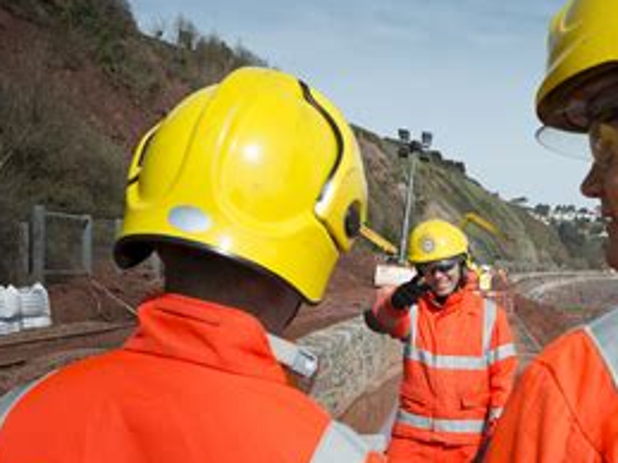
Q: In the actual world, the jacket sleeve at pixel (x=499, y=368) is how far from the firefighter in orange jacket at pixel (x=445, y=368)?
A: That's roughly 0.21 metres.
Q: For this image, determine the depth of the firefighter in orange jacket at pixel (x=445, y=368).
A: Looks like 4.66 metres.
